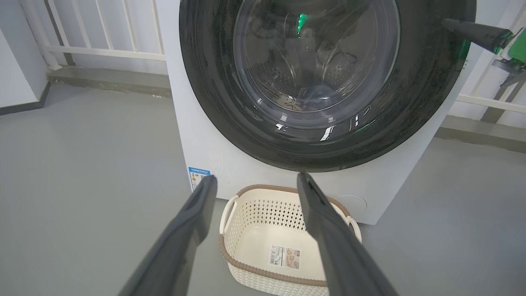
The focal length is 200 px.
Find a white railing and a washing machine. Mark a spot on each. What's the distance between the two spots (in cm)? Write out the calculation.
White railing: at (48, 48), depth ~ 121.0 cm
Washing machine: at (317, 82), depth ~ 41.1 cm
Difference in the image plane ~ 158.2 cm
Depth difference = 121.0 - 41.1 = 79.9 cm
Distance = sqrt(difference in the image plane**2 + depth difference**2) = sqrt(158.2**2 + 79.9**2) = 177.2 cm
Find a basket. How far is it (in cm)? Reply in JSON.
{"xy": [267, 243], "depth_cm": 52.2}
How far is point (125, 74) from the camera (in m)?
1.317
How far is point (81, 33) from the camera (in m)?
1.155
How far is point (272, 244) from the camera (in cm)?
52.1
